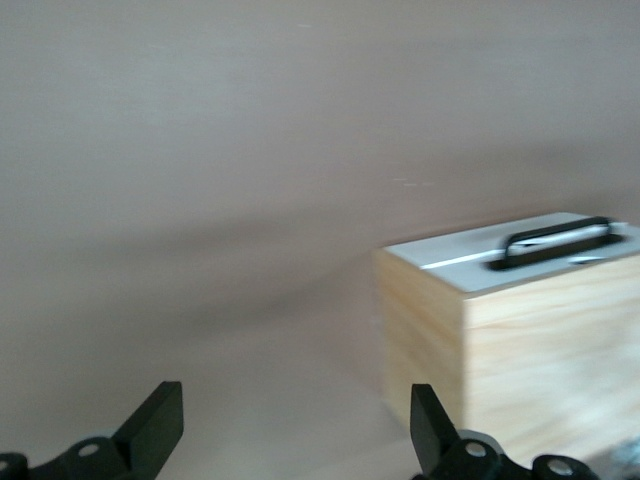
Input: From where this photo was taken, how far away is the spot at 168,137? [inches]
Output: 17.2 inches.
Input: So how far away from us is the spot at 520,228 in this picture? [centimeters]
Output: Roughly 57.5 centimeters from the viewpoint.
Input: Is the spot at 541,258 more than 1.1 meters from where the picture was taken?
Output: No
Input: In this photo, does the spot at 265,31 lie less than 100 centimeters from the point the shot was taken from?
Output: Yes
